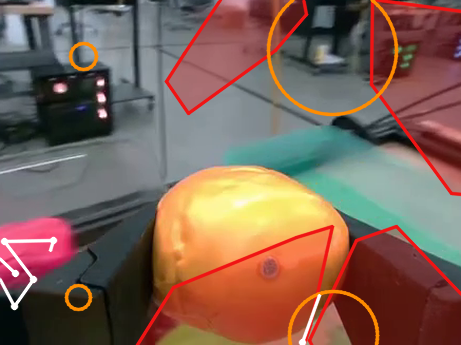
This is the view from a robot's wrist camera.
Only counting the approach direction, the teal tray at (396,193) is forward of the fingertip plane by 28 centimetres.
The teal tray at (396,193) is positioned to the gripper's right.
